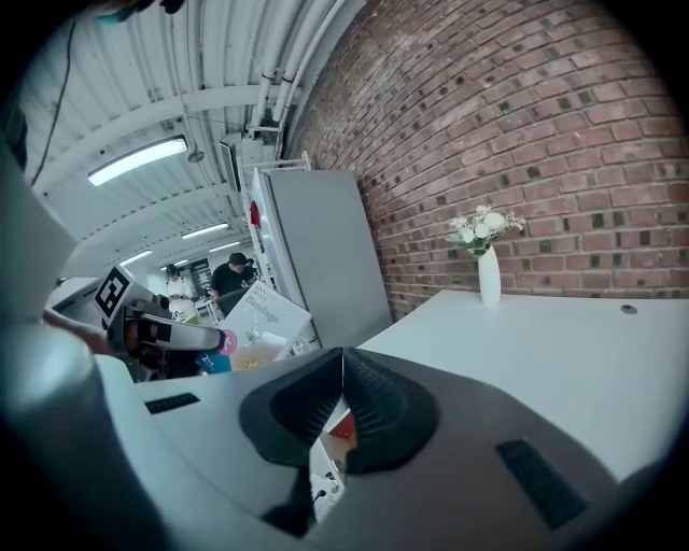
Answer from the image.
Operator: whats closer to the camera the spot at pixel (272, 187) or the spot at pixel (325, 409)
Robot: Pretty sure it's the spot at pixel (325, 409).
Operator: Which is closer to the camera if you compare the spot at pixel (272, 228) and the spot at pixel (383, 412)?
Robot: The spot at pixel (383, 412) is closer to the camera.
Operator: Could you figure out which of the spot at pixel (300, 167) and the spot at pixel (339, 234) is farther away?
Robot: The spot at pixel (300, 167), by depth.
Operator: At what distance from the camera does the spot at pixel (422, 169) appear?
Robot: 0.599 metres.
Operator: Q: distance between the spot at pixel (383, 412) and the spot at pixel (339, 234)?
Robot: They're about 0.811 metres apart.
Operator: Now find how far the spot at pixel (300, 167) is from the spot at pixel (272, 228).
Robot: roughly 1.009 metres
